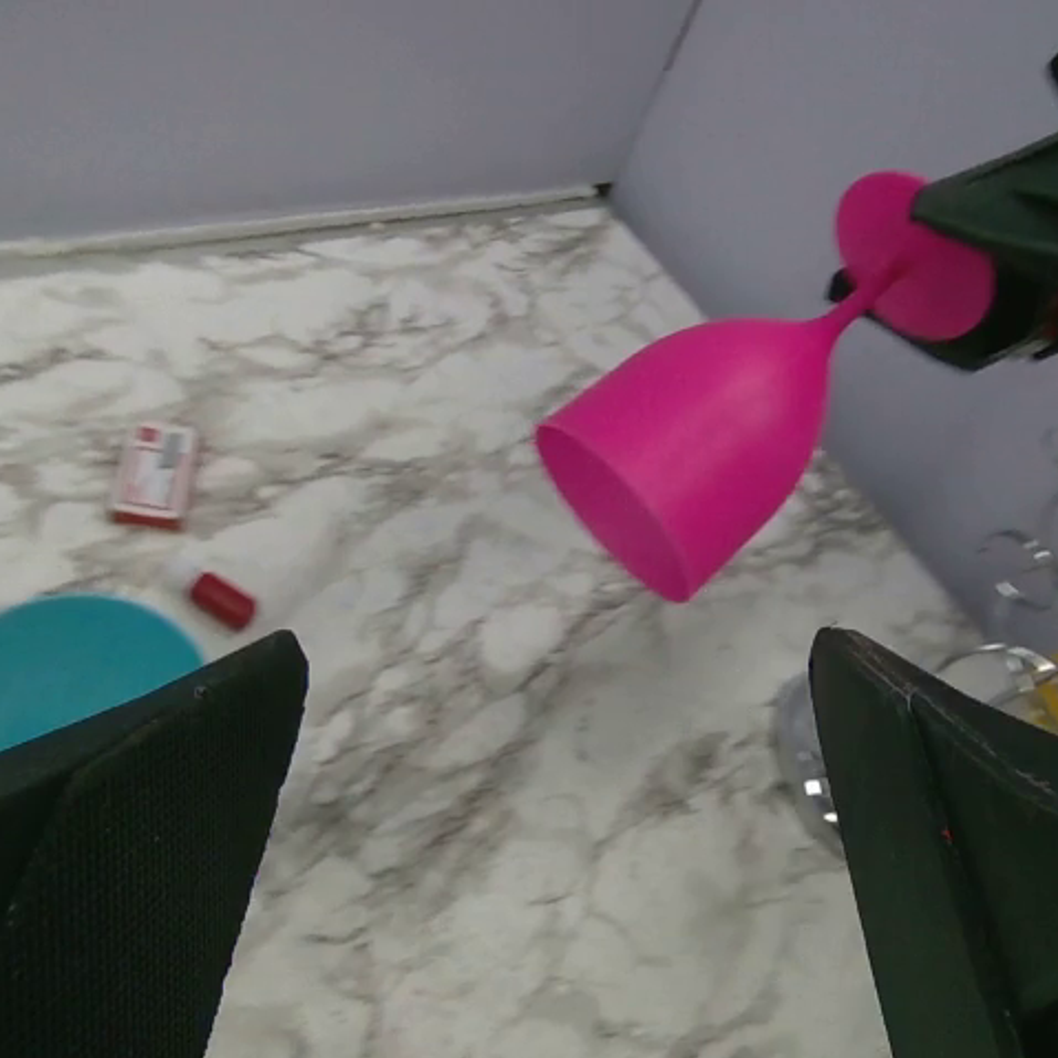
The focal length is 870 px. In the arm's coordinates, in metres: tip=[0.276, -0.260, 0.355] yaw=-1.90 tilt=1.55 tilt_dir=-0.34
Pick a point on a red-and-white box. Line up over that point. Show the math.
Red-and-white box: at (162, 451)
Where the gripper would land: (291, 1010)
Gap right in the picture: about -0.137 m
Gap up in the picture: about 0.285 m
Picture right, in the arm's axes = (cos(yaw), sin(yaw)) = (cos(-1.90), sin(-1.90)) = (-0.323, -0.946)
Picture up, in the arm's axes = (-sin(yaw), cos(yaw)) = (0.946, -0.323)
Move = gap right * picture right + gap up * picture up = -0.137 * (-0.323, -0.946) + 0.285 * (0.946, -0.323) = (0.314, 0.038) m
Goal = tip + move = (0.276, -0.260) + (0.314, 0.038) = (0.590, -0.222) m
Distance to move = sqrt(0.314^2 + 0.038^2) = 0.316 m
Lined up to begin with (within 0.02 m)? 0.316 >= 0.02, so no
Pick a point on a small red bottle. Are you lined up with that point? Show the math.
Small red bottle: at (210, 595)
Where the gripper would land: (291, 1010)
Gap right in the picture: about -0.087 m
Gap up in the picture: about 0.194 m
Picture right, in the arm's axes = (cos(yaw), sin(yaw)) = (cos(-1.90), sin(-1.90)) = (-0.323, -0.946)
Picture up, in the arm's axes = (-sin(yaw), cos(yaw)) = (0.946, -0.323)
Move = gap right * picture right + gap up * picture up = -0.087 * (-0.323, -0.946) + 0.194 * (0.946, -0.323) = (0.212, 0.020) m
Goal = tip + move = (0.276, -0.260) + (0.212, 0.020) = (0.488, -0.240) m
Distance to move = sqrt(0.212^2 + 0.020^2) = 0.213 m
Lined up (within 0.02 m)? 0.213 >= 0.02, so no
